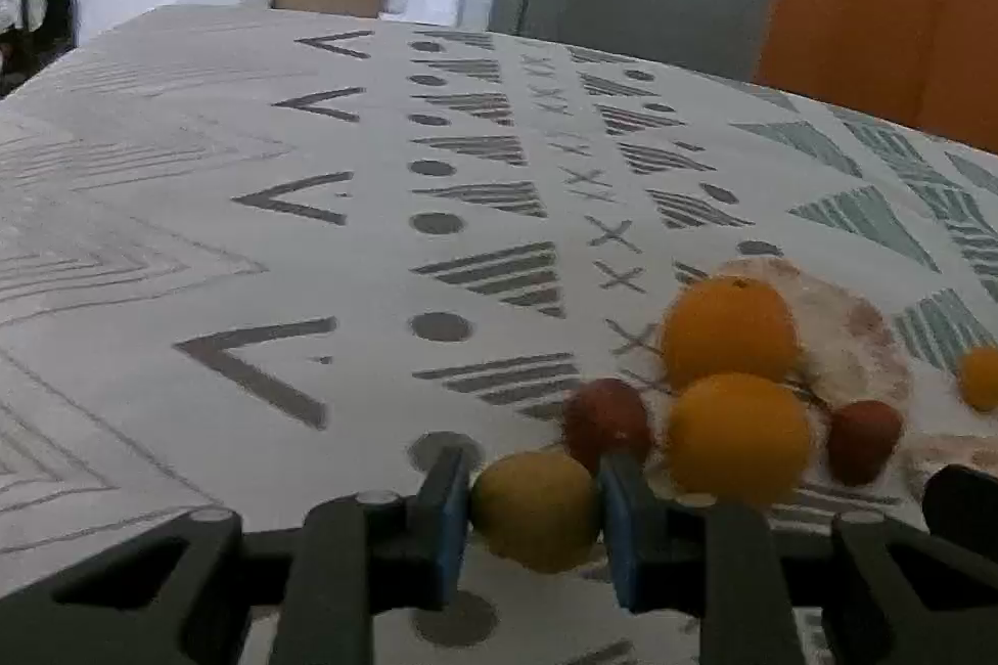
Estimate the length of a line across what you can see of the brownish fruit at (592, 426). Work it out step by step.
Actual span: about 2.2 cm
Edge pixels: (562, 433), (647, 416)
Apparent span = sqrt((647 - 562)^2 + (433 - 416)^2) = 87 px
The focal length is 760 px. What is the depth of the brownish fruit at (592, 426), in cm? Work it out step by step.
Depth = focal length * actual span / apparent span = 760 * 2.2 / 87 = 19.2 cm
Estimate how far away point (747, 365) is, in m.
0.213
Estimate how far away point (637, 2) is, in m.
1.622
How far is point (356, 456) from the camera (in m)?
0.185
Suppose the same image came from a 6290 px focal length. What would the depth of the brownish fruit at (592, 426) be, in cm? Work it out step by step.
Depth = focal length * actual span / apparent span = 6290 * 2.2 / 87 = 159.1 cm
